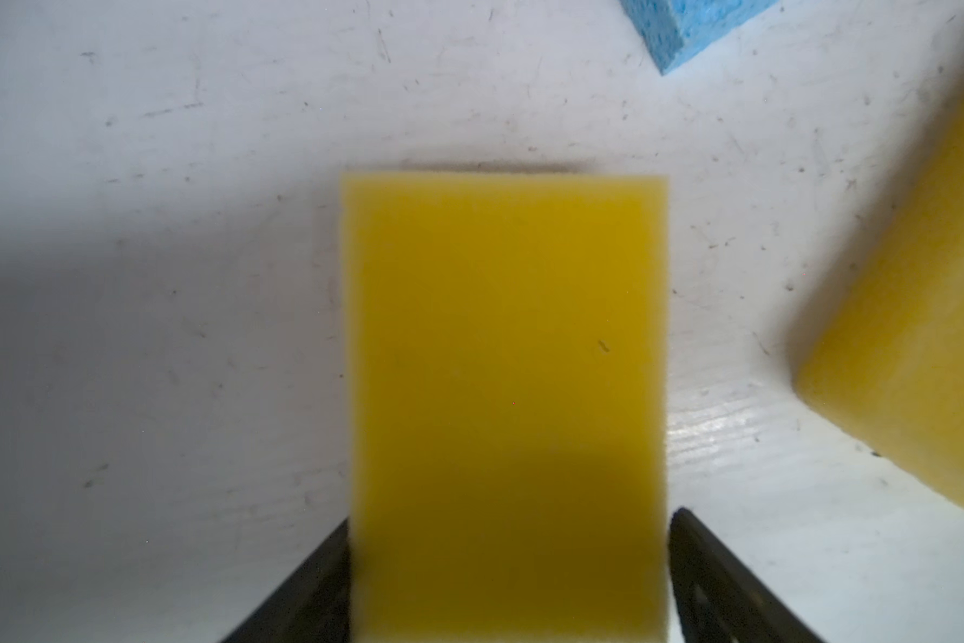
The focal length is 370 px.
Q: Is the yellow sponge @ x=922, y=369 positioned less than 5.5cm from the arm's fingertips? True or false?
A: false
